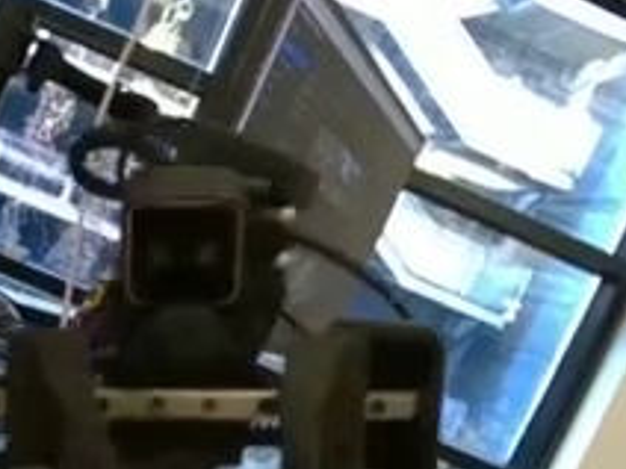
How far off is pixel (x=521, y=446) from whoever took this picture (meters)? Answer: 3.825
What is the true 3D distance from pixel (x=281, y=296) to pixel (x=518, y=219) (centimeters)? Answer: 352.4
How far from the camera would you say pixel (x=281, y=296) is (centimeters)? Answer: 38.7
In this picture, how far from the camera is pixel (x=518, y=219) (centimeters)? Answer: 382.9
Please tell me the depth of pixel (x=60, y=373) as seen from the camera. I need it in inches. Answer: 13.3
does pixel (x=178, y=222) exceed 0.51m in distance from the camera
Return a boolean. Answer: false
